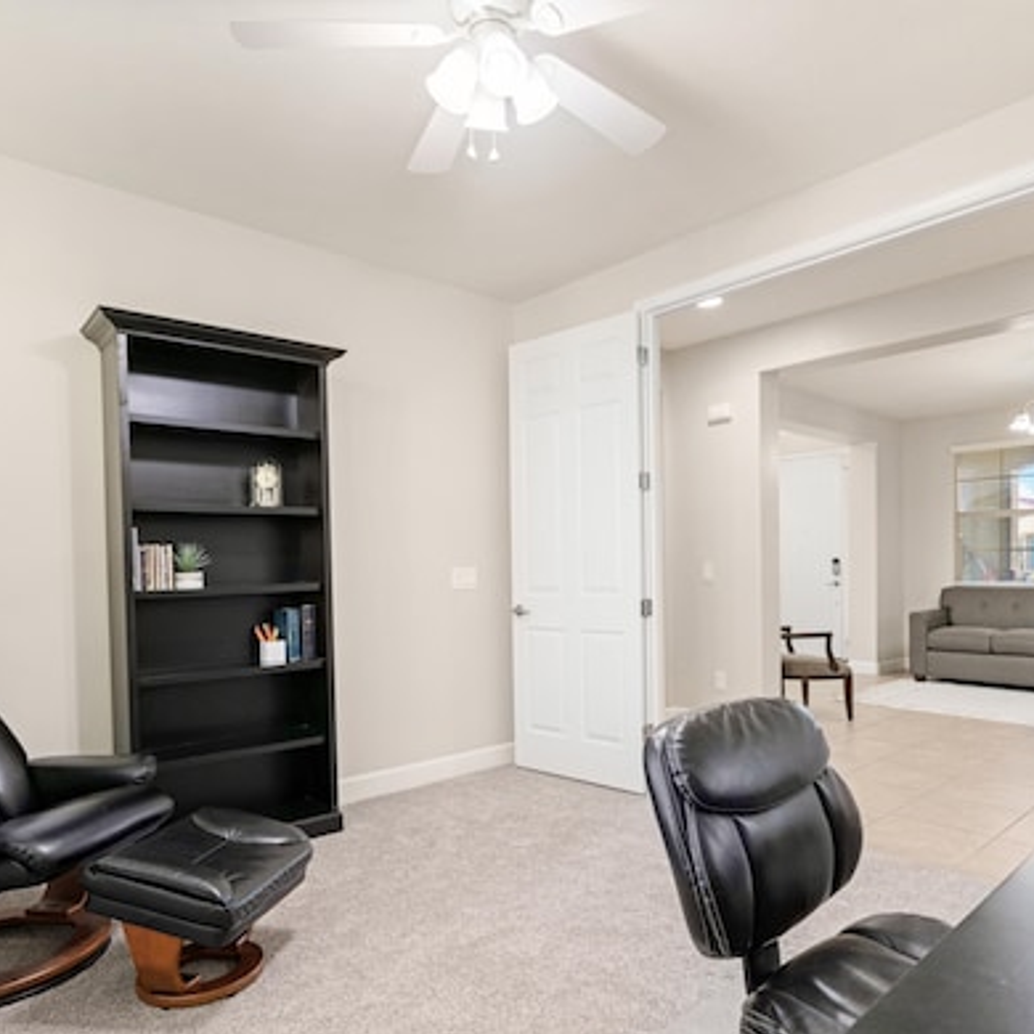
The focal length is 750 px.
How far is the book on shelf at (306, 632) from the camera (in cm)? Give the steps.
Endpoints: (305, 603), (308, 661)
Real size ≈ 25.7 cm
Size in the image = √((308 - 305)² + (661 - 603)²) = 58 px
Distance = focal length · real size / size in the image = 750 · 25.7 / 58 = 332.3 cm
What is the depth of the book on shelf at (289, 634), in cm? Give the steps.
Endpoints: (287, 606), (289, 662)
Real size ≈ 25.1 cm
Size in the image = √((289 - 287)² + (662 - 606)²) = 56 px
Distance = focal length · real size / size in the image = 750 · 25.1 / 56 = 336.2 cm
